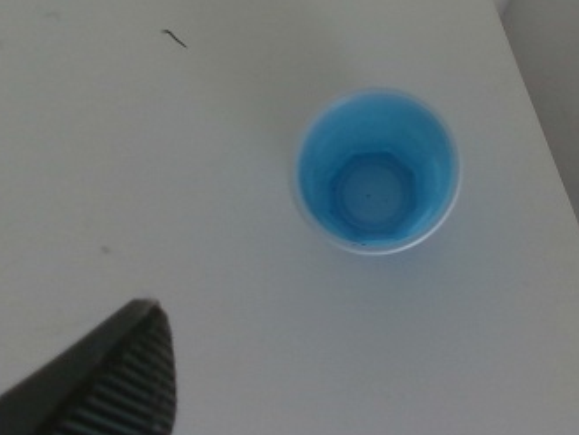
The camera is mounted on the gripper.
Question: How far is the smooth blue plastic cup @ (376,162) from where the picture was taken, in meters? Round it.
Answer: 0.41 meters

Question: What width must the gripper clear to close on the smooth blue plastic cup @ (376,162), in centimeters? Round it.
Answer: 7 centimeters

